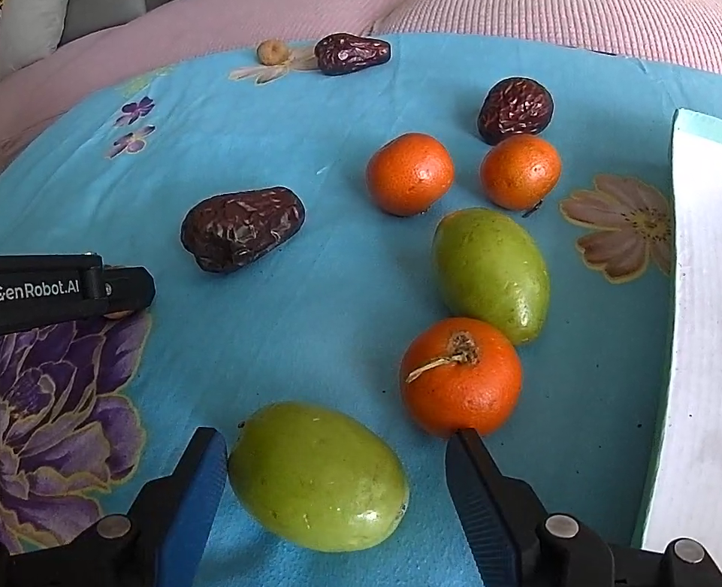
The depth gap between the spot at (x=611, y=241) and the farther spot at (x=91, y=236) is 0.070 metres.
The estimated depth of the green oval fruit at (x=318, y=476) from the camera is 0.103 metres.
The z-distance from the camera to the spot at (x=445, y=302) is 0.164 metres.
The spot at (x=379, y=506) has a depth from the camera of 0.103 metres.
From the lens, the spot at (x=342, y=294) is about 0.178 metres away.
